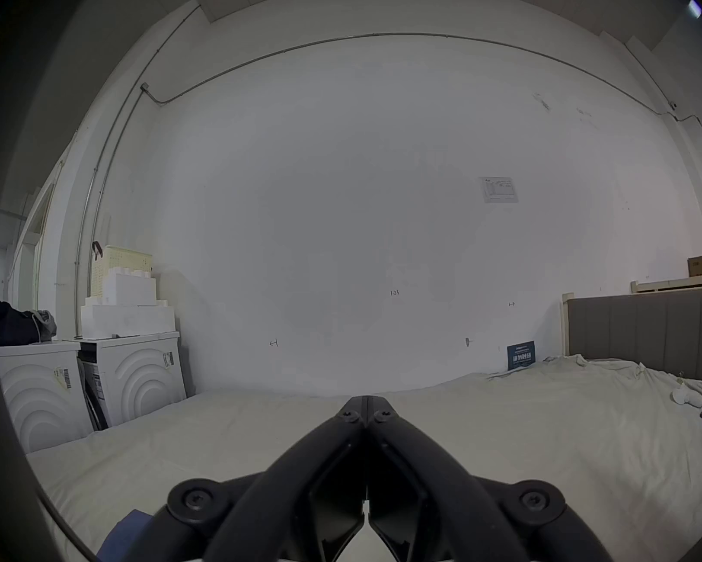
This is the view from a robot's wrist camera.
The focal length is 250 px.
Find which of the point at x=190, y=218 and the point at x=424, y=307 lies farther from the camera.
The point at x=190, y=218
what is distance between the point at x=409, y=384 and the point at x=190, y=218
167.8 cm
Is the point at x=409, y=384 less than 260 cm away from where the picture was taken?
Yep
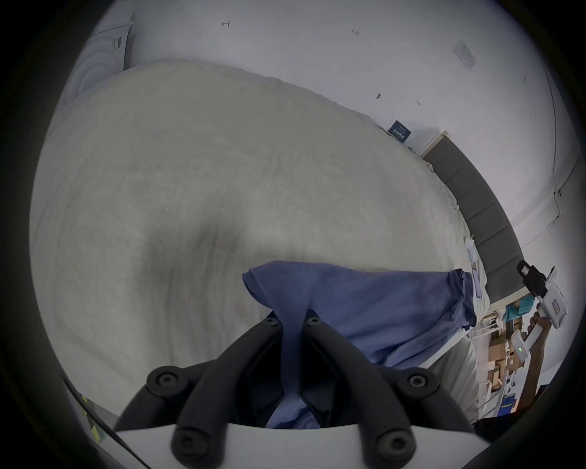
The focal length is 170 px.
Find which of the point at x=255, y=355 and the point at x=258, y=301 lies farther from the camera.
The point at x=258, y=301
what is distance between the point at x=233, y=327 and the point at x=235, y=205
13.3 cm
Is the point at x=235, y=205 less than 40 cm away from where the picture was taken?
Yep
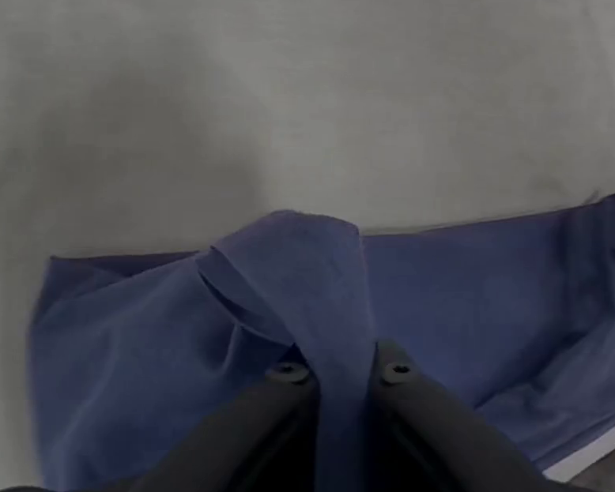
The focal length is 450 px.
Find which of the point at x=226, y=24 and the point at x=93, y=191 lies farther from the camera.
The point at x=226, y=24
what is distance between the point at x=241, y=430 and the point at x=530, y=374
22.3 cm
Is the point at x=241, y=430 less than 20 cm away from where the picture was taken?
Yep
